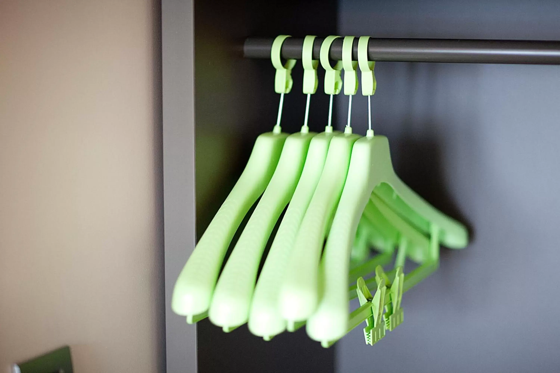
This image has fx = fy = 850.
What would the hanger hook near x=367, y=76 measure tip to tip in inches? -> 4.0
